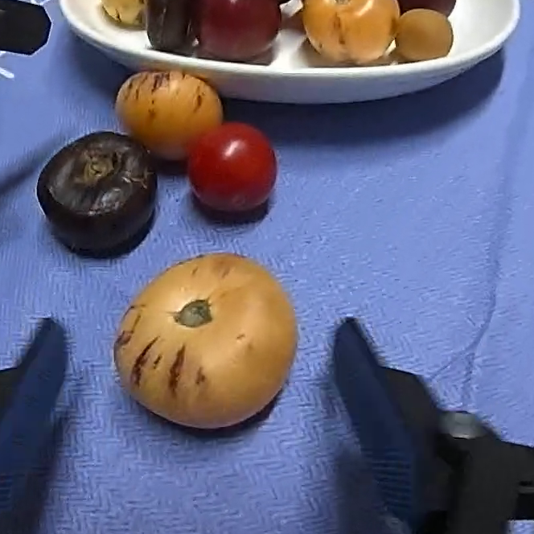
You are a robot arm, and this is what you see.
Not the length, the width: how wide is the streaked yellow fruit located at 206,340? Give it in centimeters. Tell me briefly.
Answer:
The streaked yellow fruit located at 206,340 has a width of 4.5 centimetres.
what depth is the streaked yellow fruit located at 206,340 at
Give it in centimeters. Tell me briefly.
Answer:
The distance between the lens and the streaked yellow fruit located at 206,340 is 10.9 centimetres.
How far off is the white round plate located at 487,41 from whoever took this picture? Give it in centimeters. Tell me briefly.
Answer:
The camera is separated from the white round plate located at 487,41 by 18.7 centimetres.
